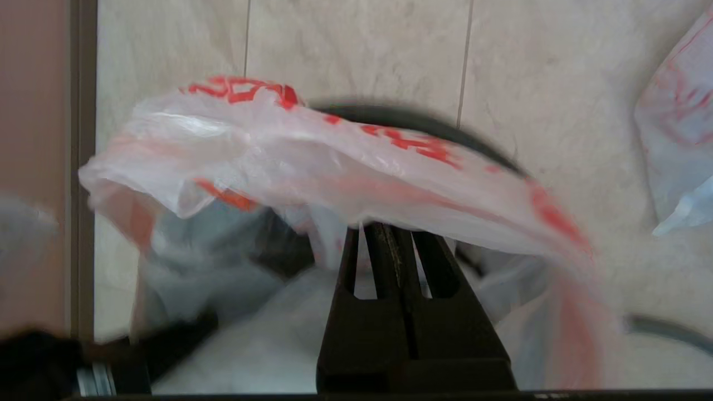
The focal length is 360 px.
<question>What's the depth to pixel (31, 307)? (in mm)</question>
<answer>~572 millimetres</answer>
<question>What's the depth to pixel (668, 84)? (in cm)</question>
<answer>~29.5 centimetres</answer>
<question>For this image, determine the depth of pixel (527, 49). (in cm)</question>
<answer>~37.9 centimetres</answer>
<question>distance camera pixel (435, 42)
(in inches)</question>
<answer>~16.2 inches</answer>
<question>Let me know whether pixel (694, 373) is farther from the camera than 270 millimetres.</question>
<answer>yes</answer>
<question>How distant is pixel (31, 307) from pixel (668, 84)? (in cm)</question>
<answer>~87.3 centimetres</answer>
